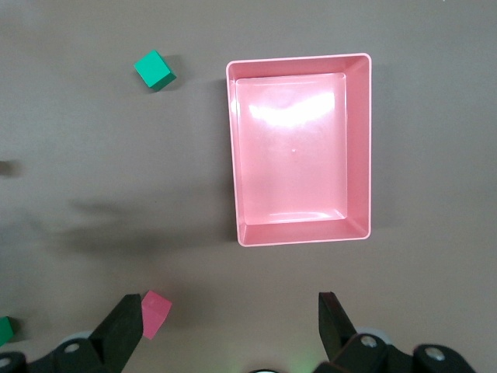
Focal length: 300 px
The true width of the green cube seen at (x=152, y=67) is 53 mm.
